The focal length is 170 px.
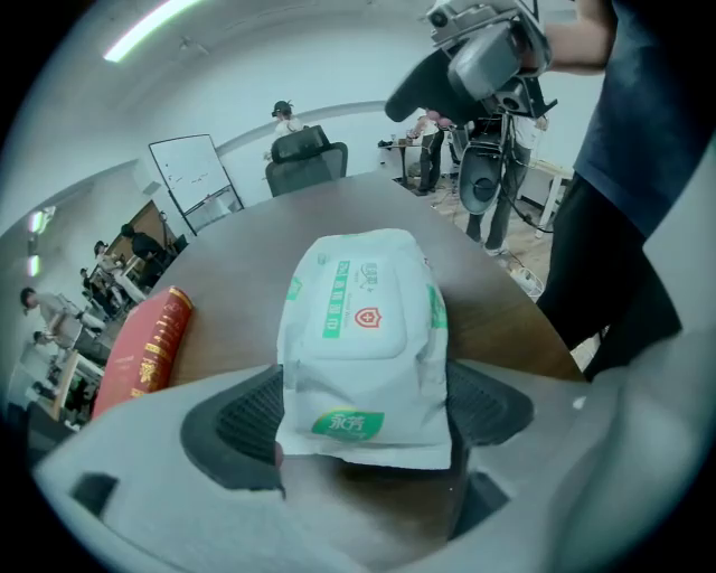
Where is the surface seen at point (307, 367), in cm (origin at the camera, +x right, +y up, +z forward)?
(-3.4, -5.0, 9.2)

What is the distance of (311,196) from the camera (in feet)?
1.62

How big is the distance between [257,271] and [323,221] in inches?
6.49

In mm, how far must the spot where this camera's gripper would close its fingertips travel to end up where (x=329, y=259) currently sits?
101

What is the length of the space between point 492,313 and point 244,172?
11.567 feet

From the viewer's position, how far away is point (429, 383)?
8.3 cm

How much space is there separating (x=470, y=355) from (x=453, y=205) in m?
2.52

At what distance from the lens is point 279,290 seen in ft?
0.68

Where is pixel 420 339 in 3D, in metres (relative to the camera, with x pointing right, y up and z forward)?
(0.035, -0.035, 0.099)

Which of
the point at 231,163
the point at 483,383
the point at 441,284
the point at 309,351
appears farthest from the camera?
the point at 231,163

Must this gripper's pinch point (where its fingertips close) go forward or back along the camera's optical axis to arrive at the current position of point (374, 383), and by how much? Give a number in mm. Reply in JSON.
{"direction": "back", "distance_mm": 27}

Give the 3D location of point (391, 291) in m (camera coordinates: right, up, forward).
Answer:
(0.021, -0.006, 0.125)

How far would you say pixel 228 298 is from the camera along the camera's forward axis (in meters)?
0.21

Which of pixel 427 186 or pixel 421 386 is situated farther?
pixel 427 186

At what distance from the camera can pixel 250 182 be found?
2.34 meters

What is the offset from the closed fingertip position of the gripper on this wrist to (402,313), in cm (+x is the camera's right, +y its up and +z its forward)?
(1.8, 3.3, 0.2)

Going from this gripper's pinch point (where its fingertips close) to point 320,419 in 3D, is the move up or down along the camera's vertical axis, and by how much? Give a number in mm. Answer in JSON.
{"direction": "down", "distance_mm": 21}

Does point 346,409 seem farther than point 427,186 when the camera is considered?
No

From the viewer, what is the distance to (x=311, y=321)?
113mm

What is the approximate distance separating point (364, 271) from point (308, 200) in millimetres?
432

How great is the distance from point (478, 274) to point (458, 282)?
30mm

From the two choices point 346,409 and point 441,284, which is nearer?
point 346,409

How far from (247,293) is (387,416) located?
231 millimetres

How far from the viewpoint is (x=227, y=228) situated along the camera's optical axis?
468 mm

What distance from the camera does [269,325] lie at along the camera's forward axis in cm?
17.0

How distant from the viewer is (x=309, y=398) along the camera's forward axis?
83 millimetres

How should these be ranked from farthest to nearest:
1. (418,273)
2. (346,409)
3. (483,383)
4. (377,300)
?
(418,273) > (377,300) > (346,409) > (483,383)
